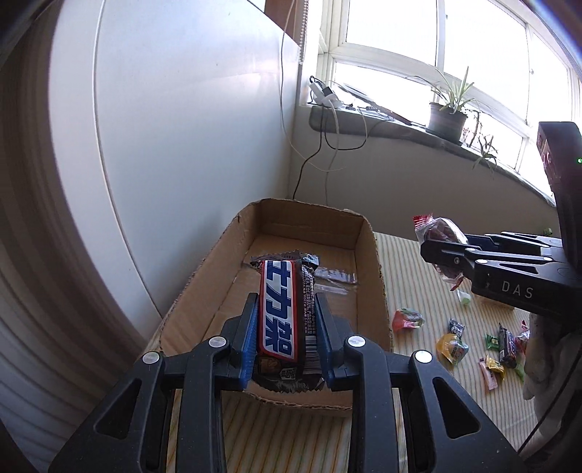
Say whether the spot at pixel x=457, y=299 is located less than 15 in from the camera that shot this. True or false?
True.

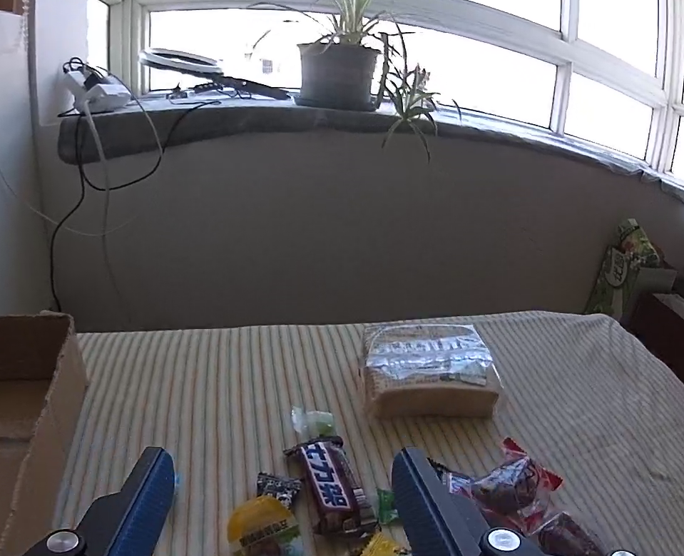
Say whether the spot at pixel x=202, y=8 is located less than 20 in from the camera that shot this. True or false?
False.

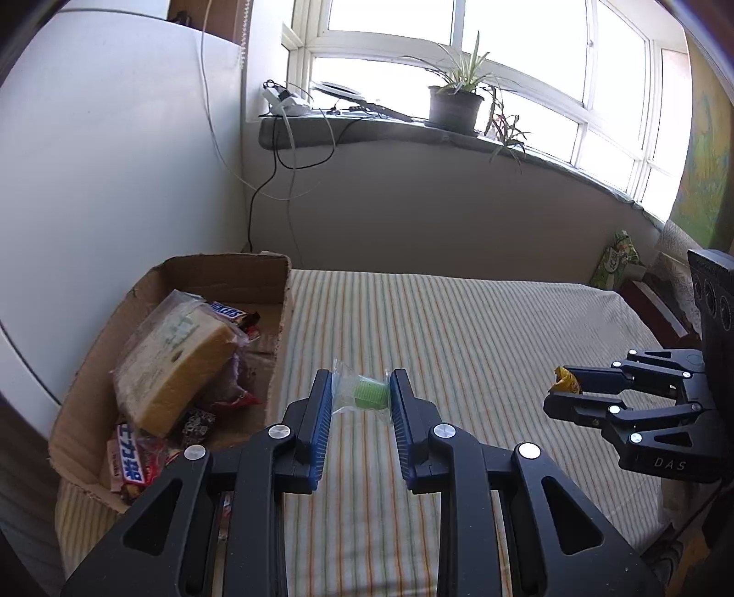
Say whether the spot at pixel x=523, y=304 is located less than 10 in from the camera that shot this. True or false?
False.

